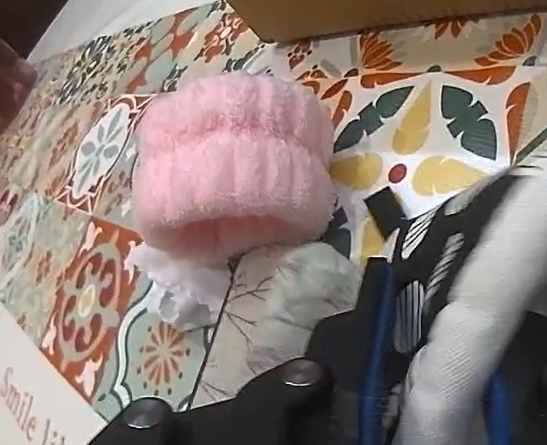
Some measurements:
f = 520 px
distant one of point (527,439), point (31,326) = Point (31,326)
farther from lens, point (313,413) or point (259,206) = Point (259,206)
point (49,280) depth (from camera) = 353 mm
sensor-to-point (291,43) distance = 284 mm
